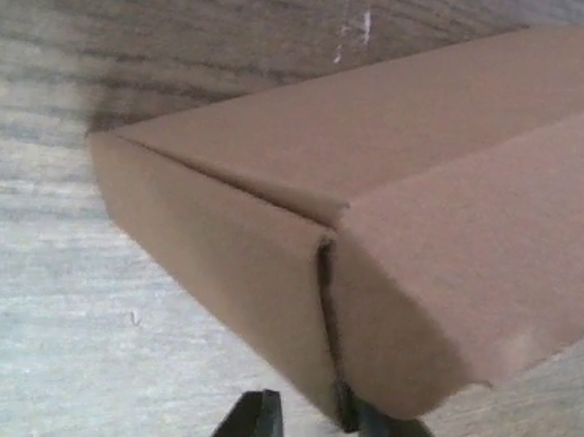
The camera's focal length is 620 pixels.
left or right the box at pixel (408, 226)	right
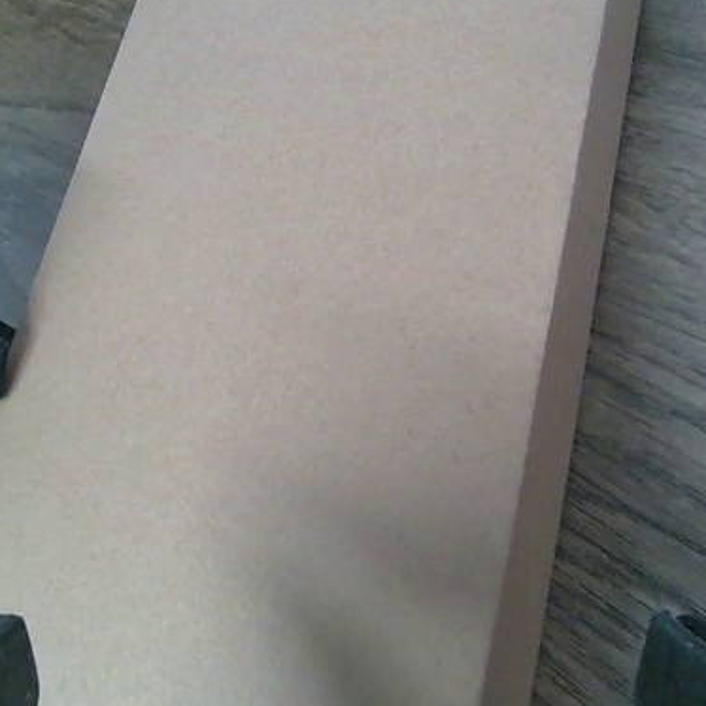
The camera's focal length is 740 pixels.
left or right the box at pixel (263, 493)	left
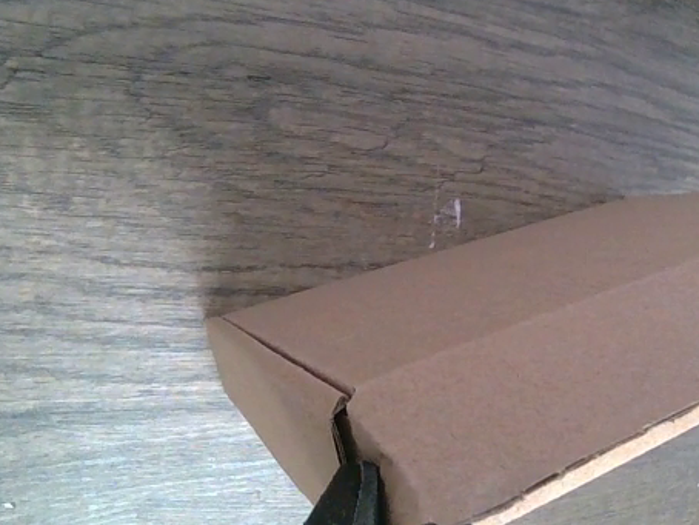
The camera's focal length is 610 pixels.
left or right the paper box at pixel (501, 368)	right
